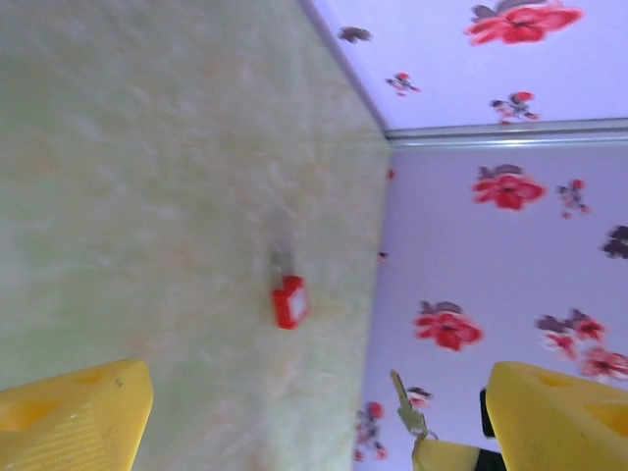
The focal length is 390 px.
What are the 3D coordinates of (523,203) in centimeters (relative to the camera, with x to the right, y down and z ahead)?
(37.7, -5.7, 68.9)

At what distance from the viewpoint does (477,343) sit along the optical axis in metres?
0.683

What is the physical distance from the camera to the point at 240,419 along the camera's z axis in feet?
1.216

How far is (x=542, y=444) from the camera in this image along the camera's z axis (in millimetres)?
73

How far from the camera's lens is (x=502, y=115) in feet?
2.179

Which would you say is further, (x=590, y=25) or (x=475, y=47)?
(x=475, y=47)

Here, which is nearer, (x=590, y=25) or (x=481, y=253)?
(x=590, y=25)

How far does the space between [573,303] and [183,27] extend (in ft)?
2.258

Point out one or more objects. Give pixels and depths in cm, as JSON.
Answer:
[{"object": "padlock", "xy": [289, 301], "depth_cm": 40.2}]

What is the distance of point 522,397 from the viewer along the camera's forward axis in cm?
8.0

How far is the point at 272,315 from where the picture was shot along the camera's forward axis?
1.349ft

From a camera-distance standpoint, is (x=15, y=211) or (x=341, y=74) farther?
(x=341, y=74)

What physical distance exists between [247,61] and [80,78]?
6.47 inches

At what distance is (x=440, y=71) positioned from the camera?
563 millimetres

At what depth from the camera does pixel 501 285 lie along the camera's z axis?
0.683 meters

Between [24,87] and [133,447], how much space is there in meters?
0.187

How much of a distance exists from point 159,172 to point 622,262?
0.703 meters

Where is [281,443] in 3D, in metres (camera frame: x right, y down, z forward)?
(-0.038, 0.242, 0.447)
